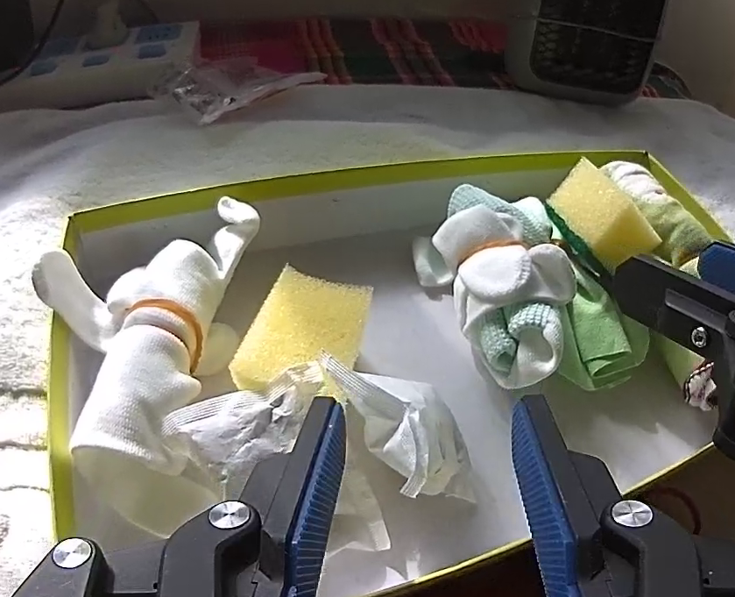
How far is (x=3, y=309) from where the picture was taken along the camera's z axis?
18.5 centimetres

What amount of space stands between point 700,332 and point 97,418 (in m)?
0.155

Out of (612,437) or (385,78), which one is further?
(385,78)

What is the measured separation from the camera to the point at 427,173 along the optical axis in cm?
22.2

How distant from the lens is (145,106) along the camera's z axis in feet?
0.965

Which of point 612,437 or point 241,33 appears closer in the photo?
point 612,437

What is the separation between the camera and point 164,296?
16.0 centimetres

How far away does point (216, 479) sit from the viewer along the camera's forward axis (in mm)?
129

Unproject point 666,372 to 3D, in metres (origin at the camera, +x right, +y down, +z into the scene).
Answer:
(0.120, 0.031, 0.194)

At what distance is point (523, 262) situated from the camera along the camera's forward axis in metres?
0.173

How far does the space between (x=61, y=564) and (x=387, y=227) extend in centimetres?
18.9

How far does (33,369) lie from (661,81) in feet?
1.804

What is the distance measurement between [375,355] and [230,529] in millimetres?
117

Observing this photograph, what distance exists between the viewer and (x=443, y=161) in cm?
22.2

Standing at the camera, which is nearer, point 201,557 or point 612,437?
point 201,557

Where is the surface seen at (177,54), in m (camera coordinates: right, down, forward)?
(-0.129, -0.158, 0.317)

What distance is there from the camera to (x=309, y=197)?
0.212m

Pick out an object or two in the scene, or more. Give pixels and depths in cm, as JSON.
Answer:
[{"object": "flat yellow sponge", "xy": [300, 330], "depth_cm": 15.9}]
